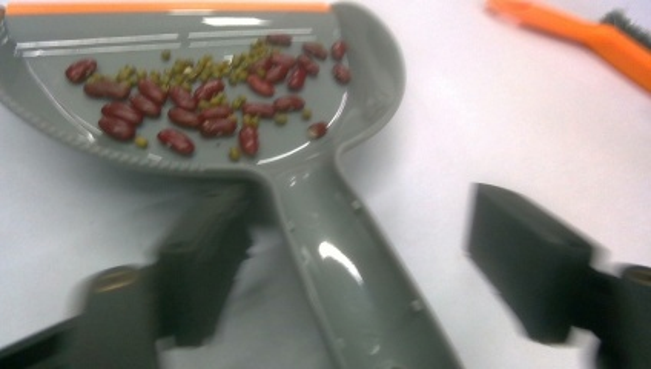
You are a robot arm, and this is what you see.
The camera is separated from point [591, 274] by 0.060 metres.
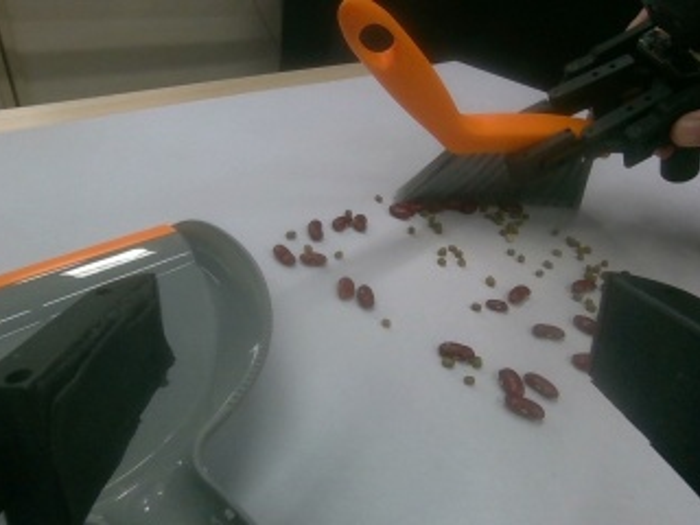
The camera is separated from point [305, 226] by 0.289 metres.
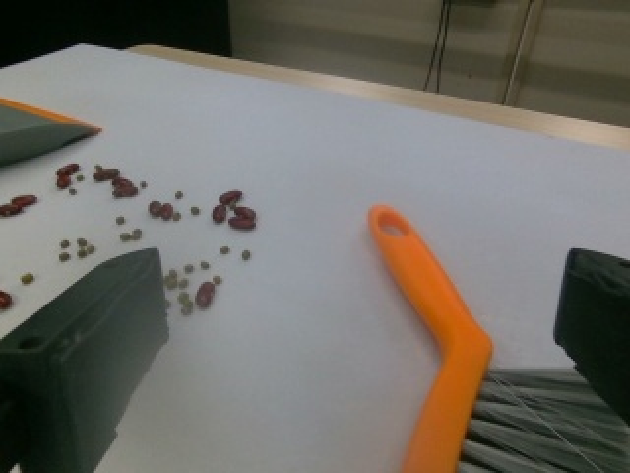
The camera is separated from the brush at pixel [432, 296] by 0.196 metres.
